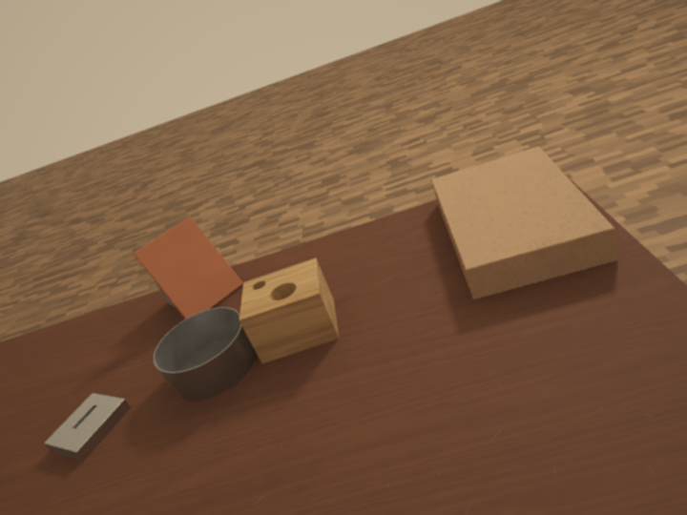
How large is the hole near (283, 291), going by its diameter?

1.0 inches.

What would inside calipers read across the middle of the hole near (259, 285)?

0.5 inches.

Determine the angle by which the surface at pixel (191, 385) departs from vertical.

4 deg.

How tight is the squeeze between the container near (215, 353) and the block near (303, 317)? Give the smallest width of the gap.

0.2 inches.

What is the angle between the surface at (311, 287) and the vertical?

90 deg.

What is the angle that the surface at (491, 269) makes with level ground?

90 deg.

